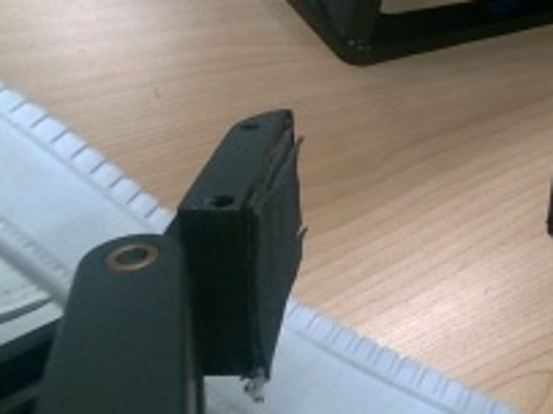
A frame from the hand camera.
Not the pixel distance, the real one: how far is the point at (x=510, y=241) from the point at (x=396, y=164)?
Approximately 6.7 centimeters
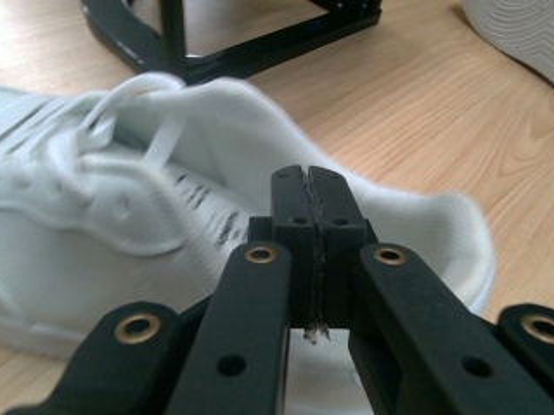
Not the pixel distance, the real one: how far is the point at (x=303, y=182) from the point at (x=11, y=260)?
Approximately 11.1 centimeters
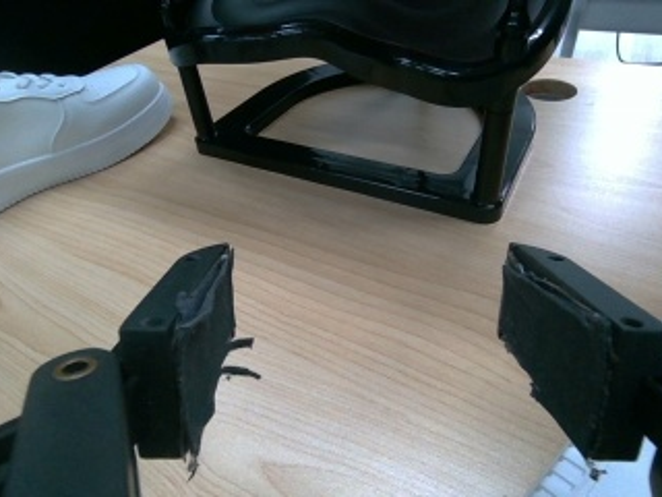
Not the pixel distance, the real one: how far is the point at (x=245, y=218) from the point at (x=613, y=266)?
Approximately 24.0 centimeters
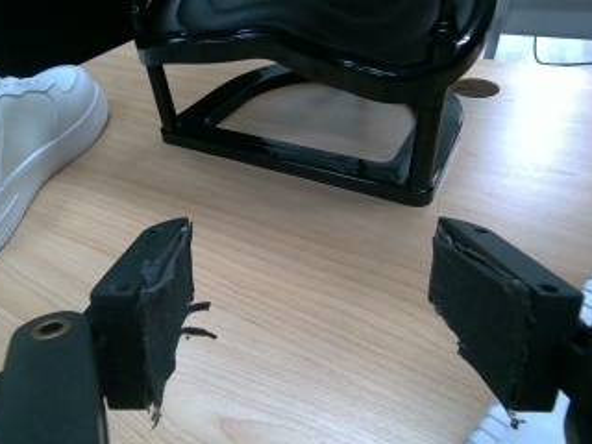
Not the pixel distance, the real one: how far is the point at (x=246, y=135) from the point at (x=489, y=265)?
Approximately 32.2 centimeters
